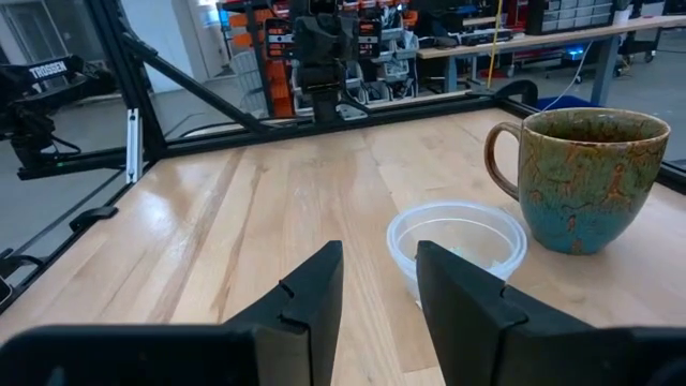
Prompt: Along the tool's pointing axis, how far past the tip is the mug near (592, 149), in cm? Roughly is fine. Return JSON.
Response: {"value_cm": 15}

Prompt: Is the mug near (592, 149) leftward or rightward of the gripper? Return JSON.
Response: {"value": "right"}

